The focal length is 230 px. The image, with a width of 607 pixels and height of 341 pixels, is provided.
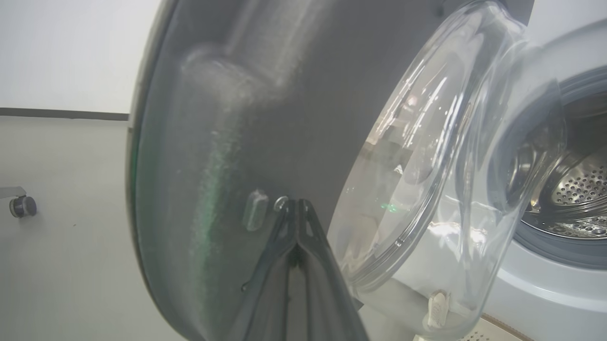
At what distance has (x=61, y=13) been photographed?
0.72 metres

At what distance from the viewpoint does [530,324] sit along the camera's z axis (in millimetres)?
426

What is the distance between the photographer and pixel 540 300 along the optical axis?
42.5 centimetres

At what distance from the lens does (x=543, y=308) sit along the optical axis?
0.42 metres

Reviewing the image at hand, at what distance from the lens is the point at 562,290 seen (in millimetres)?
409
